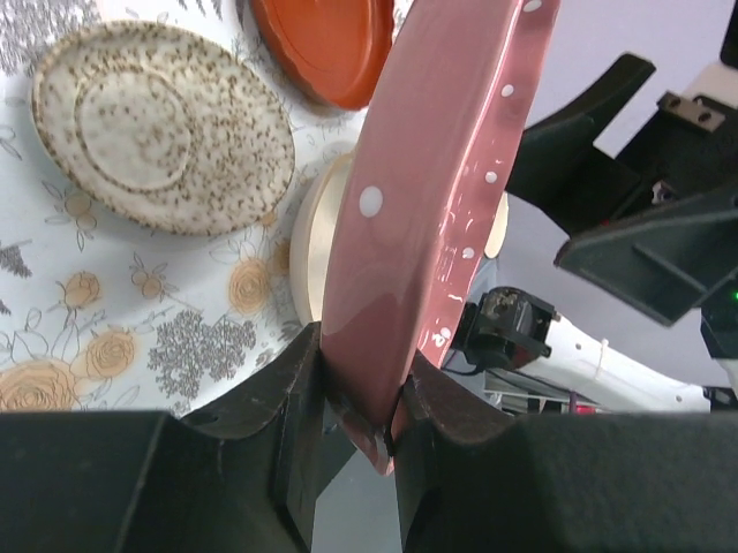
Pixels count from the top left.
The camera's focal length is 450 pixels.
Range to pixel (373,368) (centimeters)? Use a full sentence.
In camera coordinates, pixel (373,368) has a depth of 10.9 centimeters.
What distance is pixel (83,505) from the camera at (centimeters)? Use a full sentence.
The camera sees pixel (83,505) at a depth of 3.0 centimeters.
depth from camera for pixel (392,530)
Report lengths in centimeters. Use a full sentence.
The range from the camera to pixel (392,530) is 59.1 centimeters.
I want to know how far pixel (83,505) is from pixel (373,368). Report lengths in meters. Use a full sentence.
A straight line from pixel (83,505) to pixel (373,368) would be 0.083 meters long.
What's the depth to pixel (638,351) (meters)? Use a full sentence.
The z-distance from the camera to pixel (638,351) is 0.735 meters.
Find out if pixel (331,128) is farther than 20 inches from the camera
No
